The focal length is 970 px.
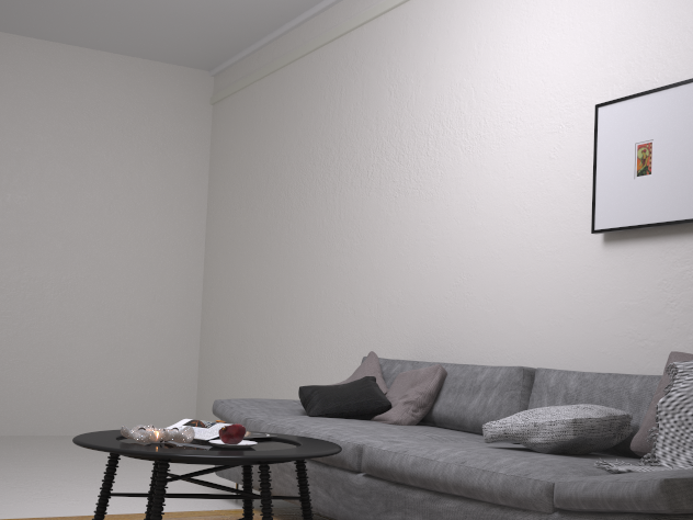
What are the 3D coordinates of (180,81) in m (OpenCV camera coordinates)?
(-1.46, -1.56, 8.53)

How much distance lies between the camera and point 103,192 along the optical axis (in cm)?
813

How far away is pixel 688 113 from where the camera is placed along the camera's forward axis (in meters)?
3.89

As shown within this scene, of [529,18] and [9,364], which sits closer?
[529,18]

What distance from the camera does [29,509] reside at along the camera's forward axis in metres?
4.41

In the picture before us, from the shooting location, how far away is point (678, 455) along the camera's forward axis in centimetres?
309

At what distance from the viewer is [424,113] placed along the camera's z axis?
567cm

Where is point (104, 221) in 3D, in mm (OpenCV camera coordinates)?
(-2027, -325, 8120)

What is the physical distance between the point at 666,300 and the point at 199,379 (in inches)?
205

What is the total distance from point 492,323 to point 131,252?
417 centimetres

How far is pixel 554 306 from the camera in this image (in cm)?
456

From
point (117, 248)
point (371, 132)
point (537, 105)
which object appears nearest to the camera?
point (537, 105)

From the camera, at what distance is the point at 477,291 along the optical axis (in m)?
5.08

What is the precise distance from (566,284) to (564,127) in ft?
2.44

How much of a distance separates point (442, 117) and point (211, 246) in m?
3.45

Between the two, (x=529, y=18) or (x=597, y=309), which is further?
(x=529, y=18)

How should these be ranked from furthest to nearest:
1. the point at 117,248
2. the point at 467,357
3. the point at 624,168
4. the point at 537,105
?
the point at 117,248, the point at 467,357, the point at 537,105, the point at 624,168

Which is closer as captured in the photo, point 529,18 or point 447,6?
point 529,18

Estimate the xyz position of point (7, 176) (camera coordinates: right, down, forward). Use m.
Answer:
(-2.72, -0.67, 7.75)

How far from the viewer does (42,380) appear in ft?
25.5

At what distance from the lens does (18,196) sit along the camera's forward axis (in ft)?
25.5

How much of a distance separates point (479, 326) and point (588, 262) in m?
0.83

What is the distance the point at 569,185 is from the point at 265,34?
3748 mm
